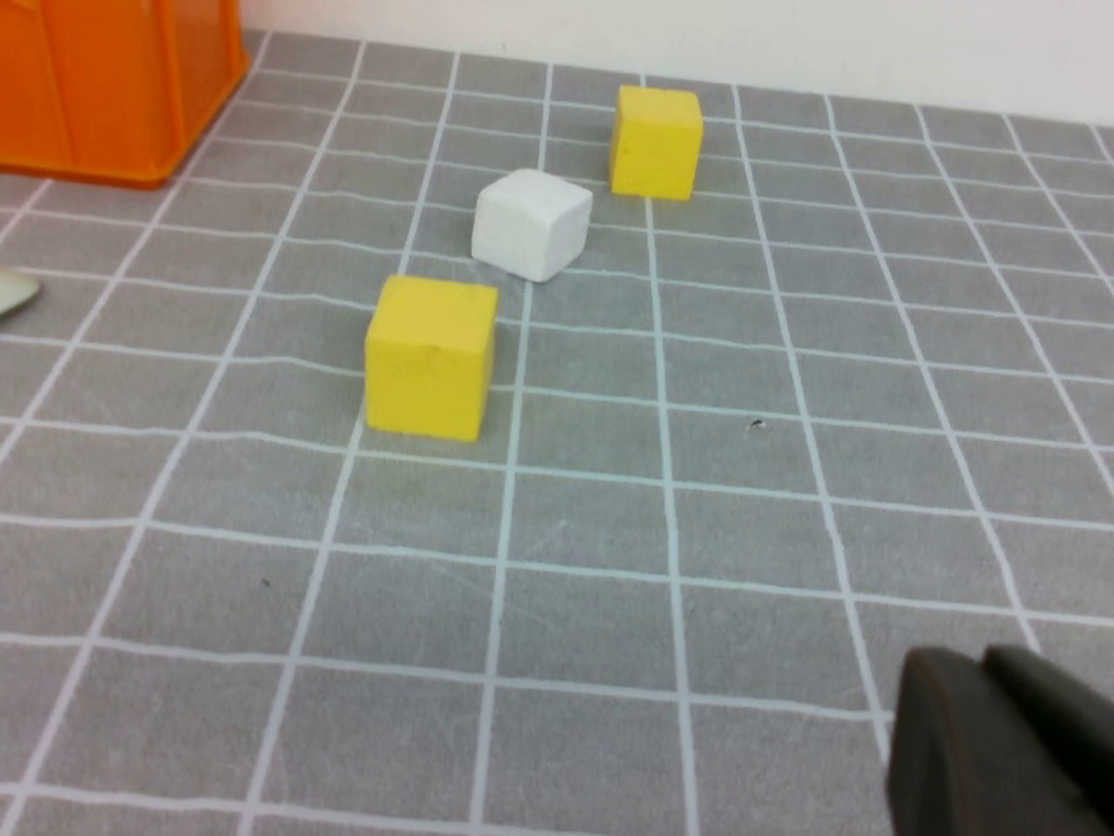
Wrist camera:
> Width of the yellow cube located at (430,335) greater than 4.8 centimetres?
no
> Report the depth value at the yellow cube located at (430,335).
32 centimetres
